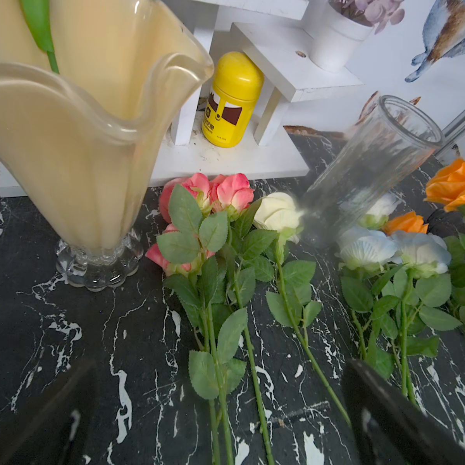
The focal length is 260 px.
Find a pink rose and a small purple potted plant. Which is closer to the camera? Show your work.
Pink rose: pixel (231, 192), depth ≈ 35.0 cm
Small purple potted plant: pixel (350, 18), depth ≈ 31.0 cm
Depths: 31.0 < 35.0
Answer: small purple potted plant
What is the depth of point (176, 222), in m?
0.296
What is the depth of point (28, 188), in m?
0.155
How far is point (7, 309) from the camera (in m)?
0.249
